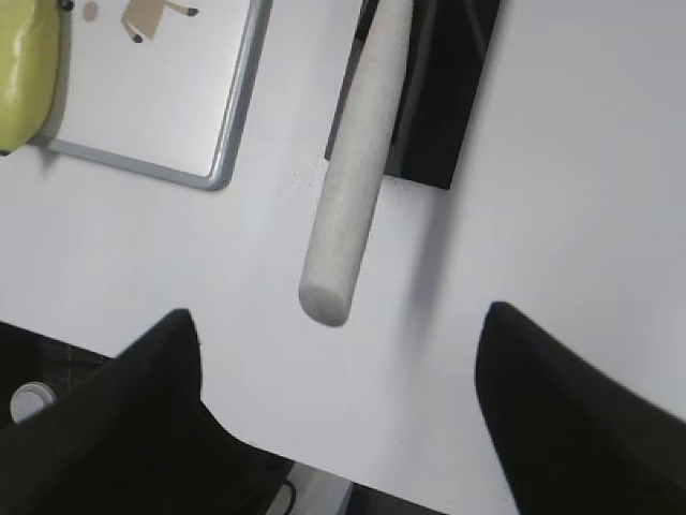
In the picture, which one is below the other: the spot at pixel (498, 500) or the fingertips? The spot at pixel (498, 500) appears below the fingertips in the picture.
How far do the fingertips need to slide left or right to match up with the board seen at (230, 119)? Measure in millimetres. Estimate: 63 mm left.
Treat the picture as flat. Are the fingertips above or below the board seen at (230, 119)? In the picture, the fingertips are below the board seen at (230, 119).
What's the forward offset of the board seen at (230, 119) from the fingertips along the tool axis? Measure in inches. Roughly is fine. Looks like 9 in.
